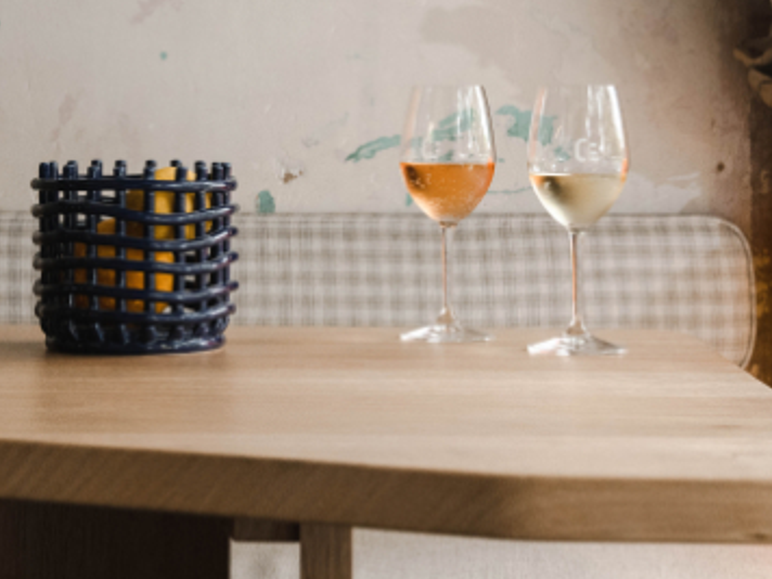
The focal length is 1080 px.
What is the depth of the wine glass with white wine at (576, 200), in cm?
96.7
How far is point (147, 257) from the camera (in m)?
0.958
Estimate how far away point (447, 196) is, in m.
1.016
